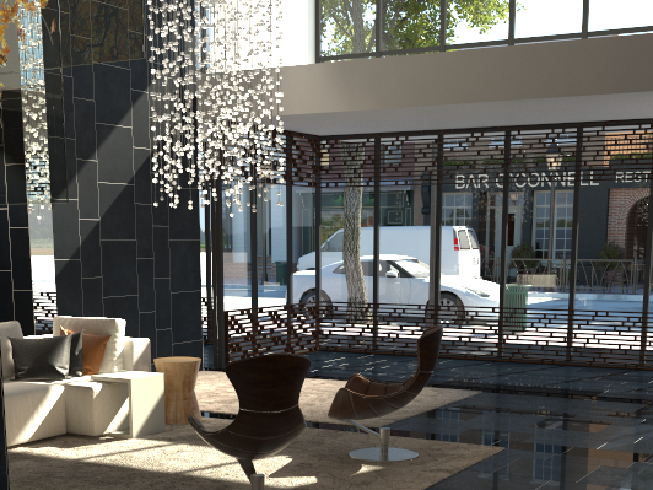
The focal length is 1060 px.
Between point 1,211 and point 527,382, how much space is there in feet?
18.2

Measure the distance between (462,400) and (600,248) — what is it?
3563 millimetres

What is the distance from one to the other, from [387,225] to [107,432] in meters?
6.62

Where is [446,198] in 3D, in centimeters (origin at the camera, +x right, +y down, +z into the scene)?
(148, -55, 1353)

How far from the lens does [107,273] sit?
1077 cm

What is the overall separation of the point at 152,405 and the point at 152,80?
3714 millimetres

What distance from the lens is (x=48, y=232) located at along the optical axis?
10.1m

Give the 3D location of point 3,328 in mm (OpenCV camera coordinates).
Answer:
(-2542, 655, 8347)

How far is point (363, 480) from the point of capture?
6521mm

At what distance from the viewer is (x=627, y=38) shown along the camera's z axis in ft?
33.4

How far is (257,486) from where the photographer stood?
5795 millimetres

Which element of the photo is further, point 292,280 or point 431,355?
point 292,280

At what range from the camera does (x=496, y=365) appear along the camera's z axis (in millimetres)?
12756

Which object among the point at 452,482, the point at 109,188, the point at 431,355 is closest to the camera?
the point at 452,482

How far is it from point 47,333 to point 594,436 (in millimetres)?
5120

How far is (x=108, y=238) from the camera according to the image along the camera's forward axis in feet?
35.4

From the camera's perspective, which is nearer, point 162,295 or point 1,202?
point 1,202

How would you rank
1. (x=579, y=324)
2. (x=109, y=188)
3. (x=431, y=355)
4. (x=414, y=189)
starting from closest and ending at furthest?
1. (x=431, y=355)
2. (x=109, y=188)
3. (x=579, y=324)
4. (x=414, y=189)

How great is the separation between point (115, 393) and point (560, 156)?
6.70 metres

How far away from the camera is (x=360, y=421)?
342 inches

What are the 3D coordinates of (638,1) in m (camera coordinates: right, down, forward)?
(3.43, -2.59, 12.42)

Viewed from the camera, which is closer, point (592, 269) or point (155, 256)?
point (155, 256)

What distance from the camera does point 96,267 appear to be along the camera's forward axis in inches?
418
